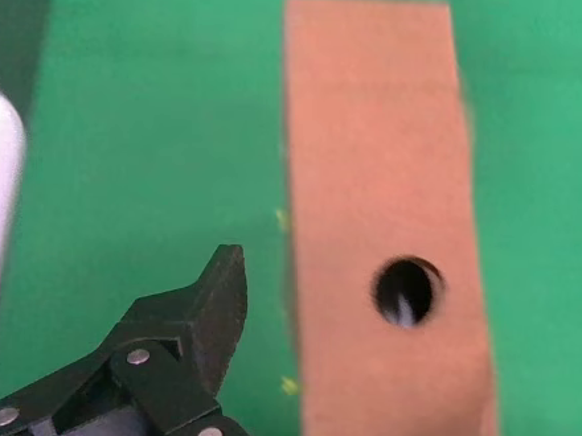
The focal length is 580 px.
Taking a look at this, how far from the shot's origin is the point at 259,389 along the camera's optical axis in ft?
1.334

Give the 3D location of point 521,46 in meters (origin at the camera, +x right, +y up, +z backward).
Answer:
(0.192, 0.144, -0.458)

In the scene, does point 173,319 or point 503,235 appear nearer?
point 173,319

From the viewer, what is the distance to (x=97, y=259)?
44.7 cm

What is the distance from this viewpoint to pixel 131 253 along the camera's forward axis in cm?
44.5

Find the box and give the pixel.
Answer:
[381, 173]

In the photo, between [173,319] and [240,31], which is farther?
[240,31]

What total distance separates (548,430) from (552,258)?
127 millimetres

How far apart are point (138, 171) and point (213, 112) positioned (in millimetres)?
72

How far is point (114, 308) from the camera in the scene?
435mm

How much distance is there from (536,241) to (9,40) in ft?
1.485

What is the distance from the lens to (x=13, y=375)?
0.429m

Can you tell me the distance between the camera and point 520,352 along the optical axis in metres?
0.400

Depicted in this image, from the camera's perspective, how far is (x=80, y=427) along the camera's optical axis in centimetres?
9.8

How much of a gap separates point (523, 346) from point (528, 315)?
0.94 inches

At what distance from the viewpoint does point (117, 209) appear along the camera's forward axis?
45.6cm

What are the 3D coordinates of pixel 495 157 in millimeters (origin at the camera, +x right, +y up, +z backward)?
(161, 48, -437)
